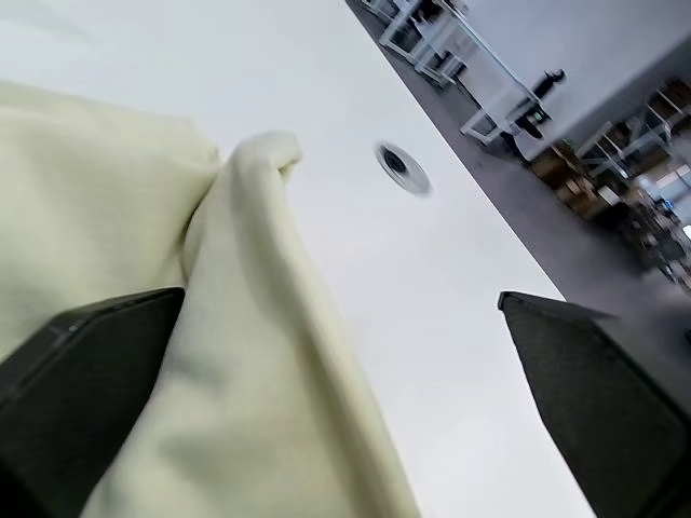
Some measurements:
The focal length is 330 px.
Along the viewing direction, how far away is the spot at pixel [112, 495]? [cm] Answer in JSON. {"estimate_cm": 6.1}
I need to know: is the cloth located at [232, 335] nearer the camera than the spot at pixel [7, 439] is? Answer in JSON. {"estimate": false}
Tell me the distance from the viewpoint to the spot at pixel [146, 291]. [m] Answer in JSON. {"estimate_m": 0.077}
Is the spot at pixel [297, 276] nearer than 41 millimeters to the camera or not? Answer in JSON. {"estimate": false}
